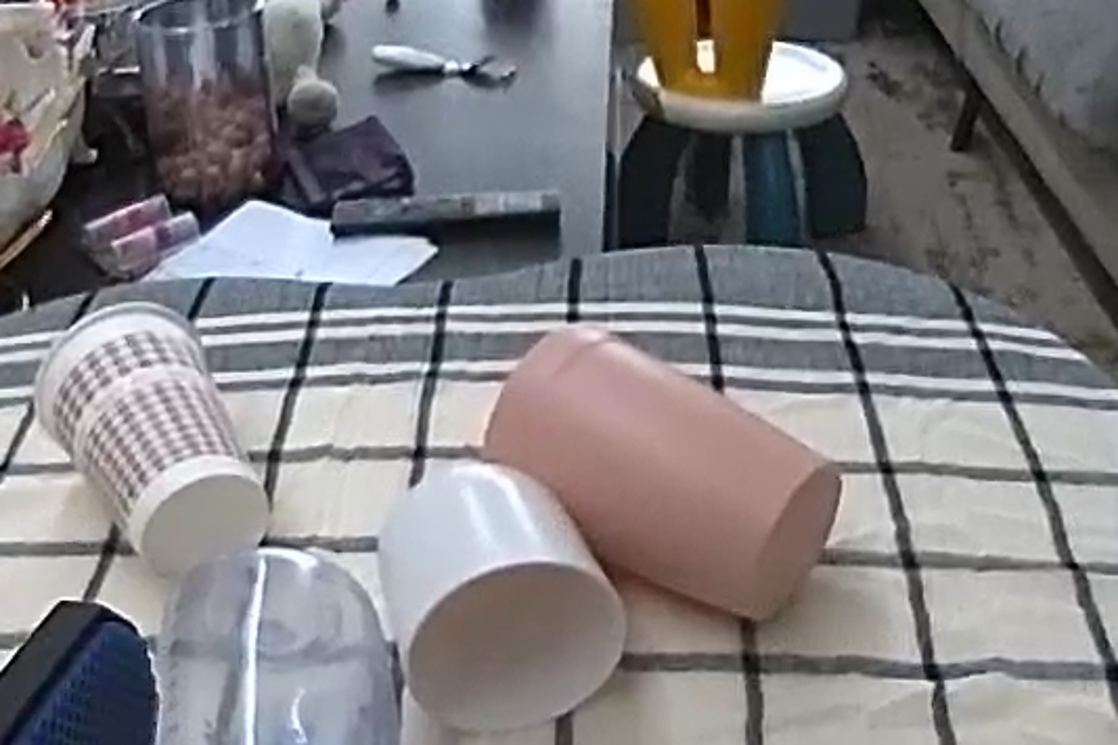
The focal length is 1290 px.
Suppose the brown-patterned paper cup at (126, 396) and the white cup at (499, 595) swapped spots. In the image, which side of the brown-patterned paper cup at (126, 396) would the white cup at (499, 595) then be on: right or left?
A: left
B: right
A
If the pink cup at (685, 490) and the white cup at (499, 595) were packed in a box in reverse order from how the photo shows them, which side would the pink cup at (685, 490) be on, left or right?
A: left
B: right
A
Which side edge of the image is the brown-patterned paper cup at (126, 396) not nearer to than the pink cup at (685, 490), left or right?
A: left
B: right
B
